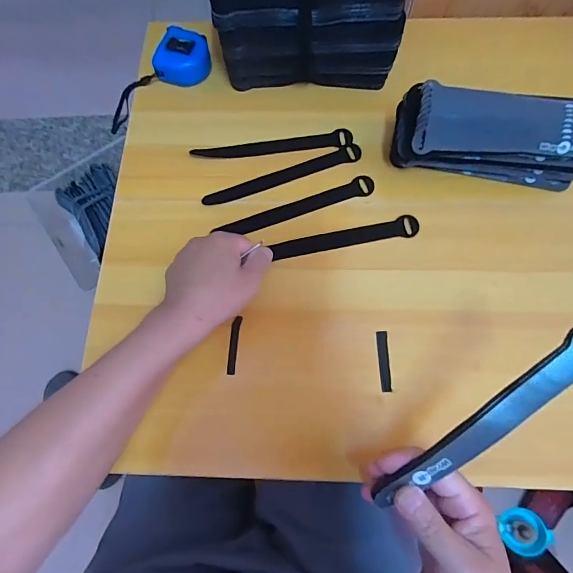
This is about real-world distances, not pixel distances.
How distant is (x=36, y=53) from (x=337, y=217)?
237.8 centimetres

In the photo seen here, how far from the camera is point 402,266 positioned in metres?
0.47

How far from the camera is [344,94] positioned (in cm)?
53.6

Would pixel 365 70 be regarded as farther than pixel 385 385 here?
Yes

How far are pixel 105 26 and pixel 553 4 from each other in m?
2.29

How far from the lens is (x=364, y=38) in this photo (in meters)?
0.46

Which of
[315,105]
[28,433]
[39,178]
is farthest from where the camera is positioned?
[39,178]

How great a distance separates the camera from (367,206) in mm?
480

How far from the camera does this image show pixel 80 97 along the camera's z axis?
232.4cm

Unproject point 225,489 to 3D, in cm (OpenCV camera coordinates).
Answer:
(-7.9, 26.1, 52.6)

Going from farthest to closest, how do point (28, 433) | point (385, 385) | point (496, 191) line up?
point (496, 191), point (385, 385), point (28, 433)

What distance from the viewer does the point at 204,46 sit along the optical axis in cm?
53.4

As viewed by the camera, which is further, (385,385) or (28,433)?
(385,385)

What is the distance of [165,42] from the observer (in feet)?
1.74

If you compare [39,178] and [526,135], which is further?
[39,178]

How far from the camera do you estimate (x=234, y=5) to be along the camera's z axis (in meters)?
0.43

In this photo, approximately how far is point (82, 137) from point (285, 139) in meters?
0.86

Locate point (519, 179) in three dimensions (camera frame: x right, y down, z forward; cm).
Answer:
(26.9, -12.4, 47.7)

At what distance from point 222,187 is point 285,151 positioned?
9.4 cm

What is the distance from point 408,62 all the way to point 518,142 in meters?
0.18

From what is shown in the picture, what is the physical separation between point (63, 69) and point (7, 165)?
1452 millimetres

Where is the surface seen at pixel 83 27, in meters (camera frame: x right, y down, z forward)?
(-1.066, -1.356, 2.144)

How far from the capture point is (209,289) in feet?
1.21
